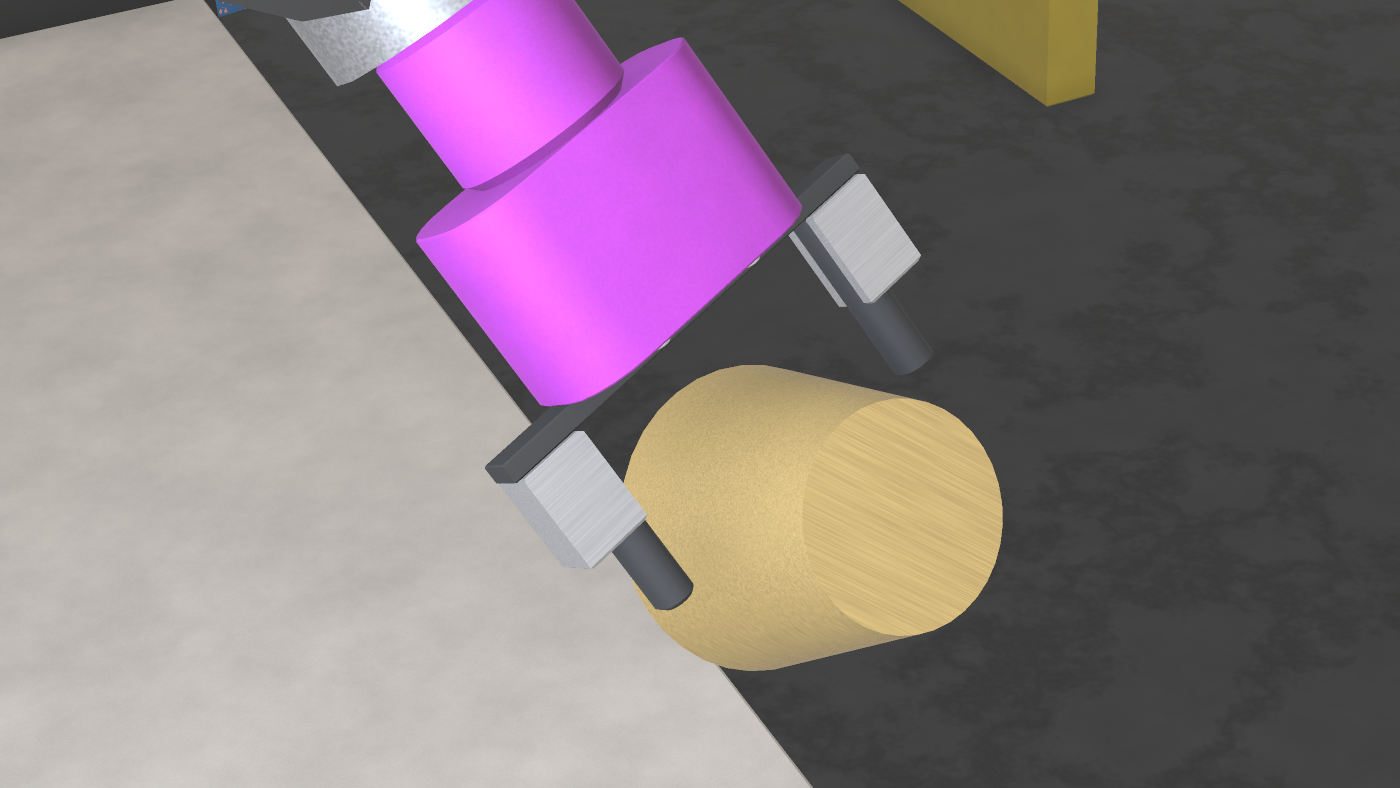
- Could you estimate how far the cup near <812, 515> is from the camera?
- 616 mm
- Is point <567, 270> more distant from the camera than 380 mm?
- Yes
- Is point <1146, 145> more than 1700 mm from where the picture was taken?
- Yes
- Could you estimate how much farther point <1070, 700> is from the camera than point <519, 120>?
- 1663 mm
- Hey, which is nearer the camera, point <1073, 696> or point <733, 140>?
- Point <733, 140>
